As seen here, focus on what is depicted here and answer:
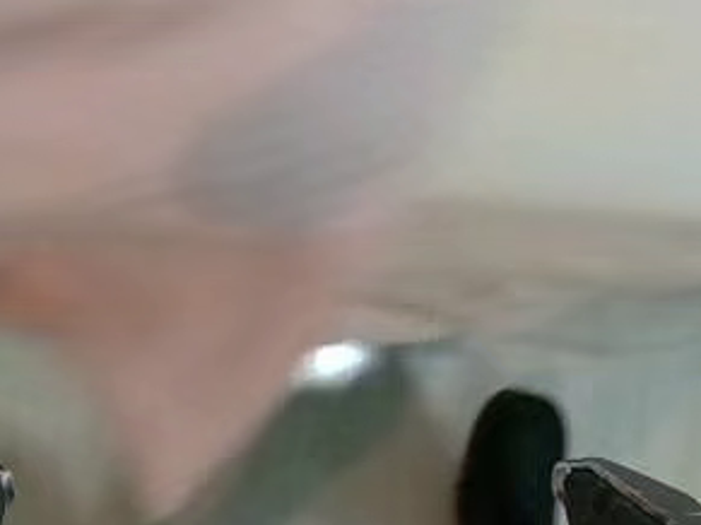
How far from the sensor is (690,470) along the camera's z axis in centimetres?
72.2

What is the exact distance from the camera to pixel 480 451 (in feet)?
2.199

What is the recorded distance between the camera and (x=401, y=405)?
0.685m

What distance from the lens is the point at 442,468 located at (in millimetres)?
690

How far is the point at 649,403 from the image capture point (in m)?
0.722

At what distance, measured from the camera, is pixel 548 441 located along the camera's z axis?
0.673 metres

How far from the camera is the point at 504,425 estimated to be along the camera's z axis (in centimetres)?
67.2

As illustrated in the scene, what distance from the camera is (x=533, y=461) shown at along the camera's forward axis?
0.665m
